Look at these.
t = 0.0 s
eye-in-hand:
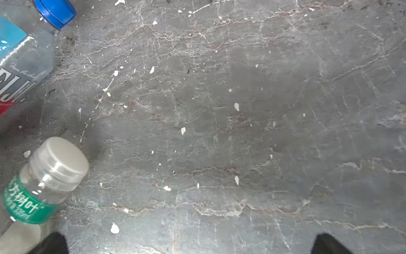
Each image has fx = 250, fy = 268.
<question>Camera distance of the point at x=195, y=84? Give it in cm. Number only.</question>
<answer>22.4</answer>
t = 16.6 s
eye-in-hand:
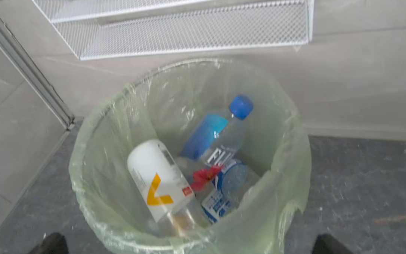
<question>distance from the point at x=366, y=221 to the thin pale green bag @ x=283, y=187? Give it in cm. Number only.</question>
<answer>33.2</answer>
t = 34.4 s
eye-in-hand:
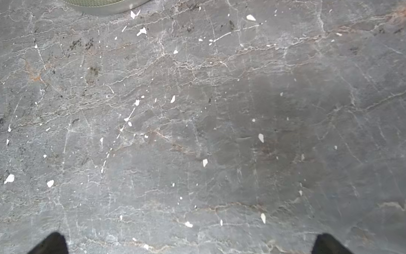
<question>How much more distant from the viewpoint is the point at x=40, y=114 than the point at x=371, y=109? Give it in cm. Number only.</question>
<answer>6.8</answer>
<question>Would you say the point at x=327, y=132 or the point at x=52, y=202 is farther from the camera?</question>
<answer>point at x=52, y=202</answer>
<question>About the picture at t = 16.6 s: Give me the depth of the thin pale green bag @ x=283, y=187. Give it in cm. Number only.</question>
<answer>22.9</answer>
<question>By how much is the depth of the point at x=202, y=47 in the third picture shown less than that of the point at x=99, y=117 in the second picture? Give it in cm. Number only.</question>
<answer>11.4</answer>
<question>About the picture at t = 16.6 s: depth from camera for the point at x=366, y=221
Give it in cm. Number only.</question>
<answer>46.4</answer>
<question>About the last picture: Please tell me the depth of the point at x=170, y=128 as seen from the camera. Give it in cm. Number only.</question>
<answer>22.8</answer>
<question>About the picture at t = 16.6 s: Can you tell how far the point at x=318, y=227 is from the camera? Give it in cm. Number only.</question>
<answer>47.5</answer>
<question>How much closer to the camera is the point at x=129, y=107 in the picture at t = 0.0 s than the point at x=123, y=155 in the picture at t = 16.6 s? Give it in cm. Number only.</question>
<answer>14.9</answer>
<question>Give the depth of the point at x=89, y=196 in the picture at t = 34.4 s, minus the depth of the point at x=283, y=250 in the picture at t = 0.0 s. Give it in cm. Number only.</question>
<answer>3.3</answer>
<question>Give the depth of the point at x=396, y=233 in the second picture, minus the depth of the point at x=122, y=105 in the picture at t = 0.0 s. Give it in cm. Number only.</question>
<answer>21.2</answer>
